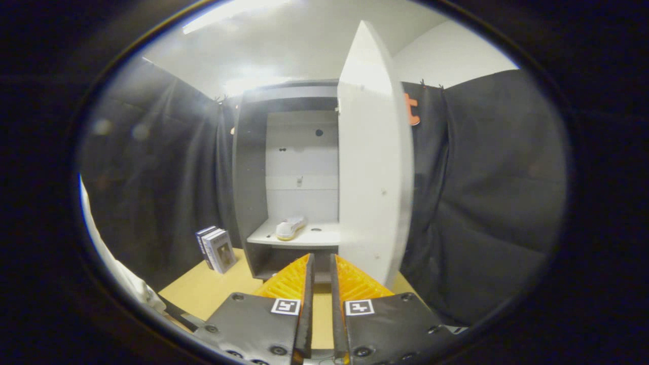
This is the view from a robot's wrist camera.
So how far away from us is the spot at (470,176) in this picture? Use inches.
28.6 inches
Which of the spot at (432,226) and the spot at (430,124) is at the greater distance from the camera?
the spot at (432,226)
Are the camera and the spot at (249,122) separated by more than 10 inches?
yes
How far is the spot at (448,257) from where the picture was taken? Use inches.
32.8 inches
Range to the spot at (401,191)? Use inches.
5.3 inches
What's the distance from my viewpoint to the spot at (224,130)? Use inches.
39.9 inches
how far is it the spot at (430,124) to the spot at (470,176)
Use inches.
18.1 inches
